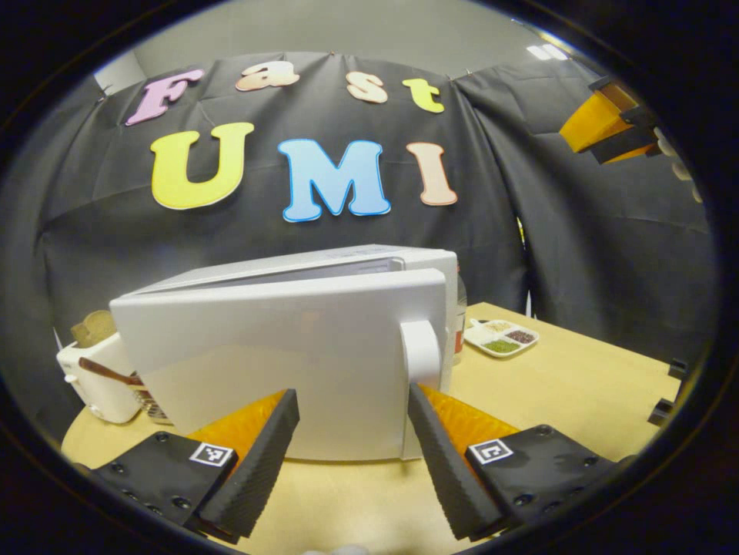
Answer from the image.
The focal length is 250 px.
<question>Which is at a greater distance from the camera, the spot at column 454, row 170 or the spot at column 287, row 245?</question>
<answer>The spot at column 454, row 170.</answer>
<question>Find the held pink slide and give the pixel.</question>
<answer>Held pink slide not visible.</answer>
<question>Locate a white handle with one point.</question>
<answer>column 422, row 356</answer>
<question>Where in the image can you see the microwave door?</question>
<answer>column 273, row 363</answer>
